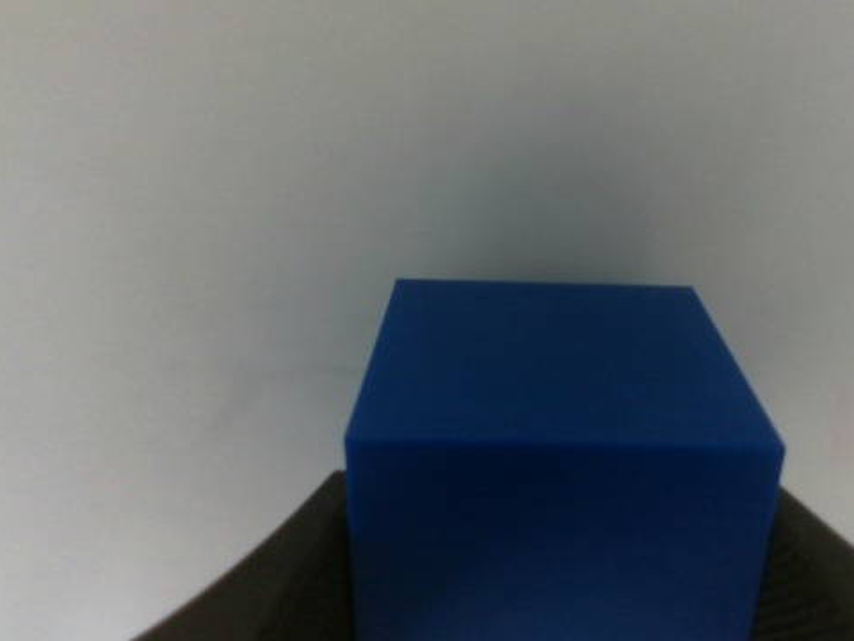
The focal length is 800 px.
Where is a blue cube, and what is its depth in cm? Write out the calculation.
Position in the image: (555, 428)
Endpoints: (346, 460), (781, 460)
Apparent size = 781 - 346 = 435 px
Physical size ≈ 5.3 cm
Distance = focal length · physical size / apparent size = 800 · 5.3 / 435 = 9.7 cm
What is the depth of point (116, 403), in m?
0.179
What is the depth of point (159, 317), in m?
0.172
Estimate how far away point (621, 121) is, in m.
0.155
